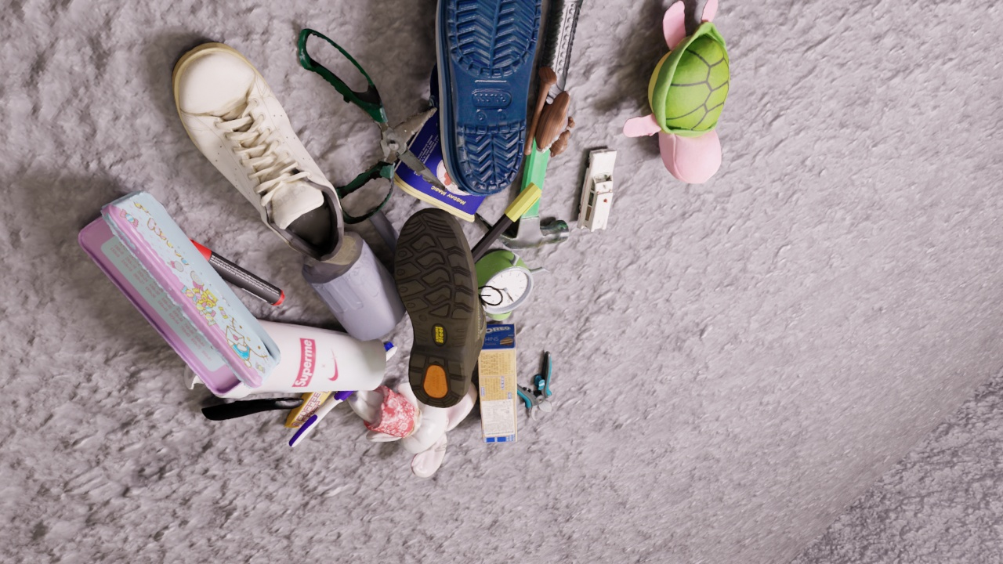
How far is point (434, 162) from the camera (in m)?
0.78
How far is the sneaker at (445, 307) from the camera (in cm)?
86.1
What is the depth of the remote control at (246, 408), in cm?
84.0
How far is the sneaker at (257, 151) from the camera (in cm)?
68.8
